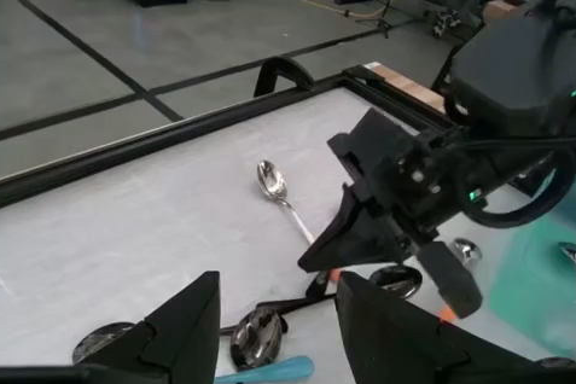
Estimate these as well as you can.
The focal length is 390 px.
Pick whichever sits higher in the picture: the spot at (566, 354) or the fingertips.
The fingertips.

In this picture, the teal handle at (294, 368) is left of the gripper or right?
Right.

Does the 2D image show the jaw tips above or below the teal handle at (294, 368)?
Above.

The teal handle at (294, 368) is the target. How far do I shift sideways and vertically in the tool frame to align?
0.029m to the right, then 0.155m down.

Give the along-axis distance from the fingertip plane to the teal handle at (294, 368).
0.148m.

